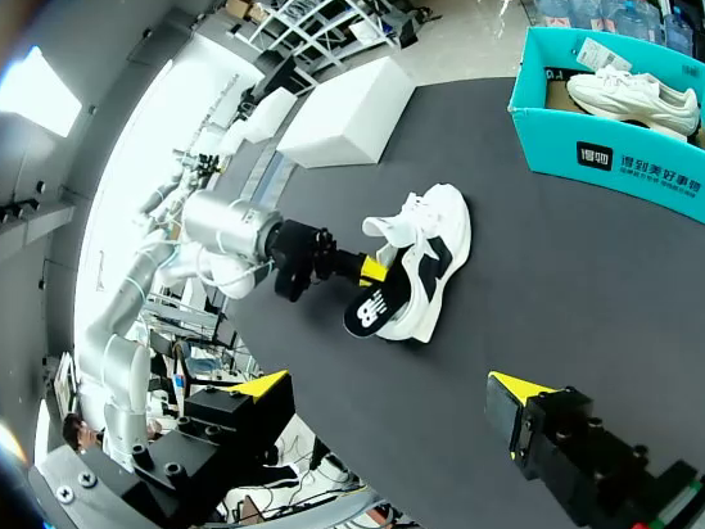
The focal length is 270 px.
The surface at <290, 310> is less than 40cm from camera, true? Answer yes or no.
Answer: No
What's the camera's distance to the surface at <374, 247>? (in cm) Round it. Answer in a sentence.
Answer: Along the camera's viewing axis, the surface at <374, 247> is 59cm out.
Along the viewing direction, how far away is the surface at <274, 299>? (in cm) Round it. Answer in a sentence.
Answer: The surface at <274, 299> is at a depth of 83cm.
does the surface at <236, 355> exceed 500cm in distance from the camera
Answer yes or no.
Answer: No
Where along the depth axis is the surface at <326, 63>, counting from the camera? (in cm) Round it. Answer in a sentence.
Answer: The camera sees the surface at <326, 63> at a depth of 357cm.
